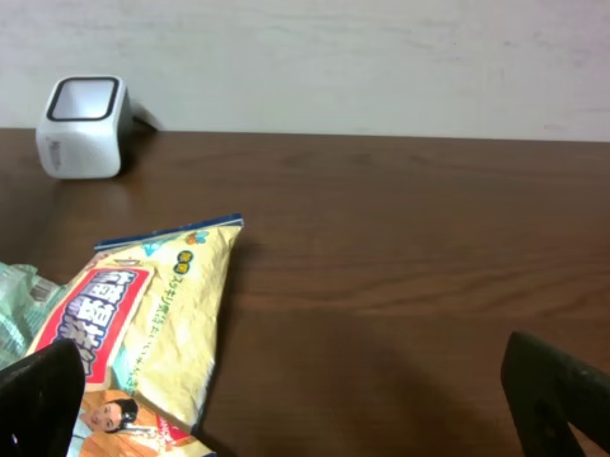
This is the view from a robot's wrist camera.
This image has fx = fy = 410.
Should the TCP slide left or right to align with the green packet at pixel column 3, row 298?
left
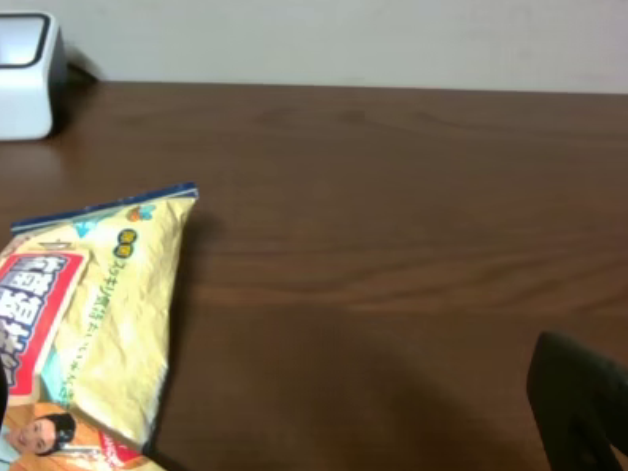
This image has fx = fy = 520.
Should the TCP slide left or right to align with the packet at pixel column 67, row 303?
left
